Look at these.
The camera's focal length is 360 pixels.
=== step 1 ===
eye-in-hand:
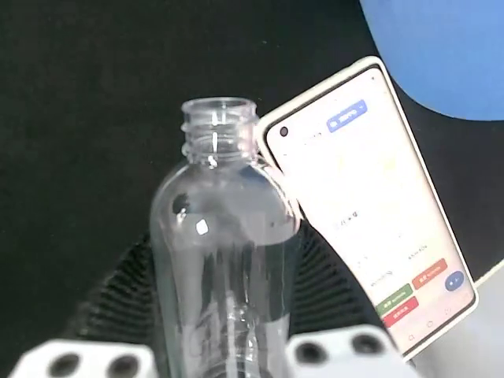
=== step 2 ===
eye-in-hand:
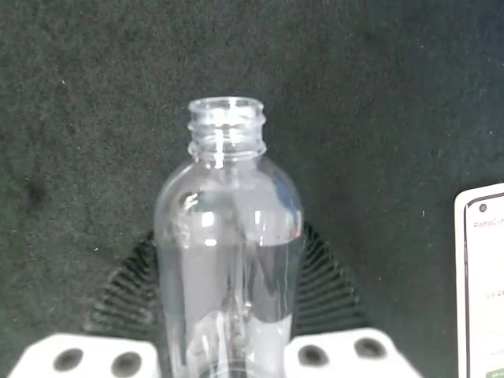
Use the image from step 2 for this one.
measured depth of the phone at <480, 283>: 8.6 in.
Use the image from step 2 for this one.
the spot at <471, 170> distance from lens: 8.0 in.
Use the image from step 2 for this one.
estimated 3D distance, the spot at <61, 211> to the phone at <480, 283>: 9.5 in.
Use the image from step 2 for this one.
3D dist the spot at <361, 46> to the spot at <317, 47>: 0.9 in.
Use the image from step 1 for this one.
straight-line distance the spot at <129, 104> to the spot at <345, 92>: 4.1 in.
